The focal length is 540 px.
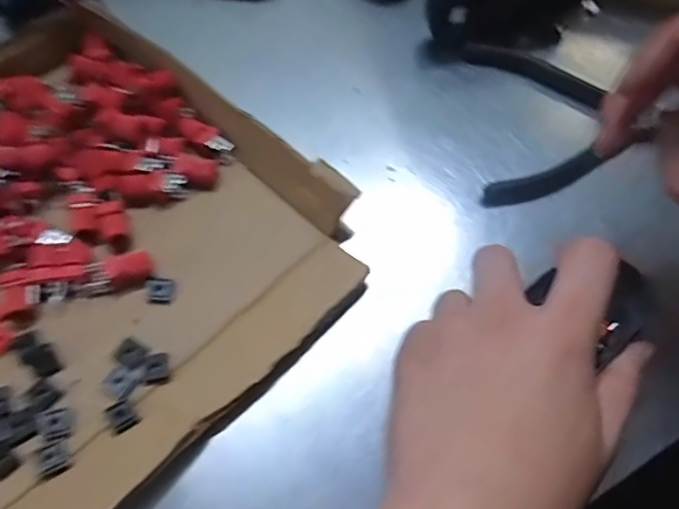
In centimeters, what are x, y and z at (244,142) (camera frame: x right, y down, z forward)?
(-5.6, -6.6, 32.0)

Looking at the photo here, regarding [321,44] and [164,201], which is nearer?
[164,201]

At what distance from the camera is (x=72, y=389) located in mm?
258

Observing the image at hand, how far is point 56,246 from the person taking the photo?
0.287 metres

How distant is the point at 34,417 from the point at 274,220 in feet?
0.496

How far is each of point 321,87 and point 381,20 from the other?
0.247 ft

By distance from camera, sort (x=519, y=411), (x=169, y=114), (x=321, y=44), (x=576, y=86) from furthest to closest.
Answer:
(x=321, y=44) > (x=576, y=86) > (x=169, y=114) > (x=519, y=411)

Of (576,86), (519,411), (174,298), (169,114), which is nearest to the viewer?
(519,411)

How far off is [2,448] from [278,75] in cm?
34.0

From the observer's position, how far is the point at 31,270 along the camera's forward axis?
0.276 m

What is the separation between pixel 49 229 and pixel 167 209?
0.062 metres

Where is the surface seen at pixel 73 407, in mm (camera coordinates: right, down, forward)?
(-125, 72, 254)

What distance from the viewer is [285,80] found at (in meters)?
0.463

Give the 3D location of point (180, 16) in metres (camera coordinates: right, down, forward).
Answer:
(-0.130, -0.194, 0.442)

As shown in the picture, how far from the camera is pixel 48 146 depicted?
0.989 ft

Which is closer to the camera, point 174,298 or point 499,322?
point 499,322

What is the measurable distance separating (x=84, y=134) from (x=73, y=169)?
0.075 feet

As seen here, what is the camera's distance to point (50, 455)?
24.2 centimetres

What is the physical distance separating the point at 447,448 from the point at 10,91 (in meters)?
0.327

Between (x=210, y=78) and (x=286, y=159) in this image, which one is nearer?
(x=286, y=159)

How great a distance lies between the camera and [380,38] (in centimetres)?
42.7

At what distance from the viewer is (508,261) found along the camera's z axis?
253 millimetres

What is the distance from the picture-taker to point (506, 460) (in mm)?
193
